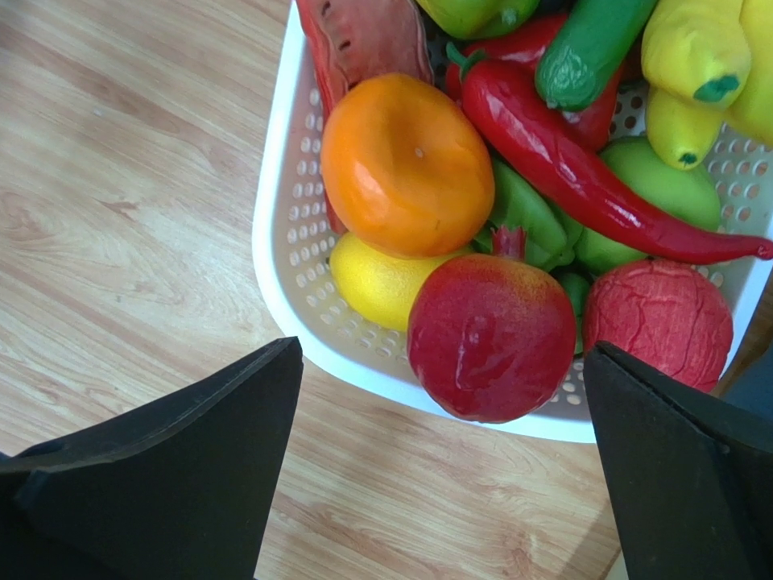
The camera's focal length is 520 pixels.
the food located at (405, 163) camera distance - 21.9 cm
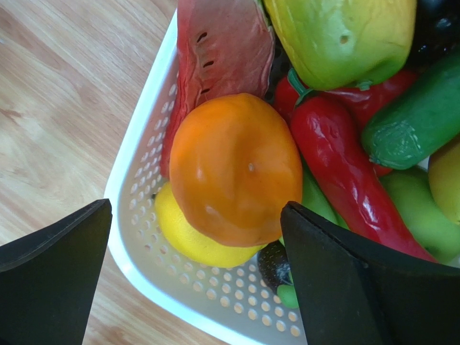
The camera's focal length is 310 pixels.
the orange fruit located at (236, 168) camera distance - 15.5 cm
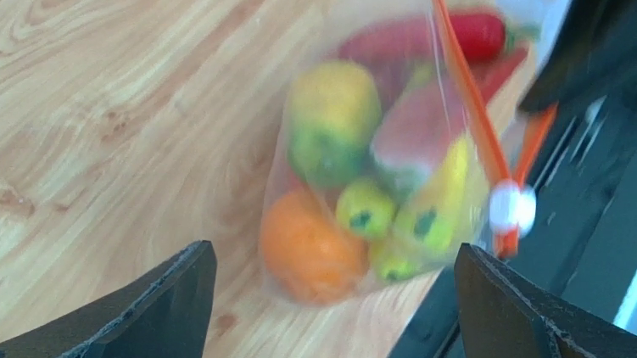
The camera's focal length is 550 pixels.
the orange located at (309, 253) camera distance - 31.9 cm
